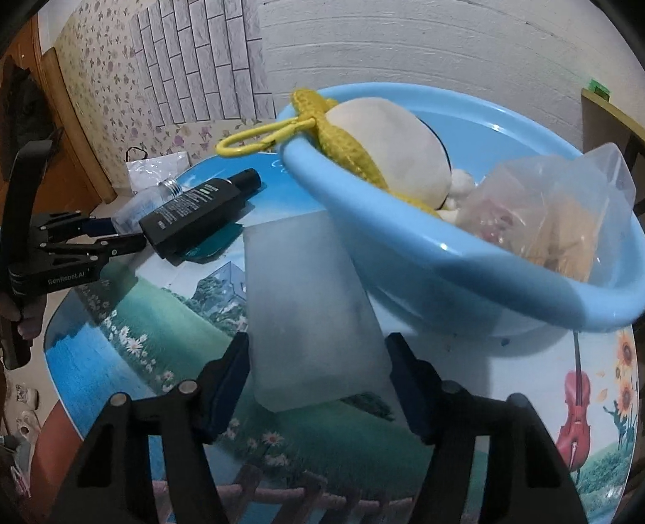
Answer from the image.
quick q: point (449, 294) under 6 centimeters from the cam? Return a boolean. False
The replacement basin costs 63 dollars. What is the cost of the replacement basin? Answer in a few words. 63 dollars
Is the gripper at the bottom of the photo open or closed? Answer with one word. Open
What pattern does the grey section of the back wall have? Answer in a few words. A brick pattern
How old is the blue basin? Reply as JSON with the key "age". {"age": "can't tell from the photo"}
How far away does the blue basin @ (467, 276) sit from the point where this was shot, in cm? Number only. 4.9
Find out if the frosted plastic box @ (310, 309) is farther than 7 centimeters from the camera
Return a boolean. True
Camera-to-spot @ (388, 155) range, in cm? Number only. 9.9
